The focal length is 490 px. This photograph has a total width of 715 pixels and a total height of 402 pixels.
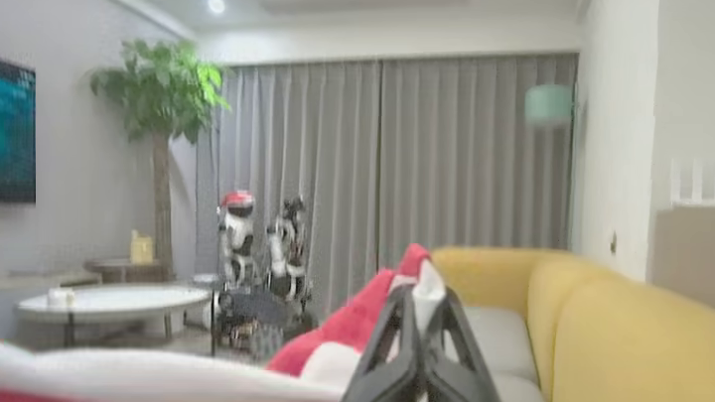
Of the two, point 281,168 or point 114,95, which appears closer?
point 114,95

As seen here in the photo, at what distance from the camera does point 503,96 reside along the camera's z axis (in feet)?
11.47

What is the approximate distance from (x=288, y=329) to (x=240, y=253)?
3.121 feet

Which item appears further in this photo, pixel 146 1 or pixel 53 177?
pixel 146 1

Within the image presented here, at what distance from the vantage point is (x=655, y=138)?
5.017ft

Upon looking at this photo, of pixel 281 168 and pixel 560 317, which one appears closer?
pixel 560 317

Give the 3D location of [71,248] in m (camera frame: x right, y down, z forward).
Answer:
(-1.597, 0.278, 2.949)

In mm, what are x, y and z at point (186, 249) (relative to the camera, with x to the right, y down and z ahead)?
(-1260, 373, 3818)

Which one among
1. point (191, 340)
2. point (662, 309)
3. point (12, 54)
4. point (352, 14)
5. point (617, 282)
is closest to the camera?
point (662, 309)

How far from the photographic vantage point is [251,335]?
2881 mm

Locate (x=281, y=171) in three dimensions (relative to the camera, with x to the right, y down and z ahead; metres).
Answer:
(-0.577, -0.220, 3.976)

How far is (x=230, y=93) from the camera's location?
13.524 feet

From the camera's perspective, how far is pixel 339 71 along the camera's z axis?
3.88 m

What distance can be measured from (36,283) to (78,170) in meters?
0.82

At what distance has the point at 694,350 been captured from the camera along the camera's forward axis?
58.3 cm

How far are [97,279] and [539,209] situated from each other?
276.1 cm

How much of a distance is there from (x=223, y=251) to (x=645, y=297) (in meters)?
3.12

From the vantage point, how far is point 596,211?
7.900 ft

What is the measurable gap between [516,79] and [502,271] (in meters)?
1.55

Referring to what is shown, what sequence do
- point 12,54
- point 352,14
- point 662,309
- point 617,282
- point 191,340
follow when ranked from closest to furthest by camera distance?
point 662,309 < point 617,282 < point 12,54 < point 191,340 < point 352,14

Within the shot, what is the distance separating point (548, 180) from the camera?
3353mm

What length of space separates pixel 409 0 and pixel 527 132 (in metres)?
1.22

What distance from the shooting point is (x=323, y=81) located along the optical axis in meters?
3.91
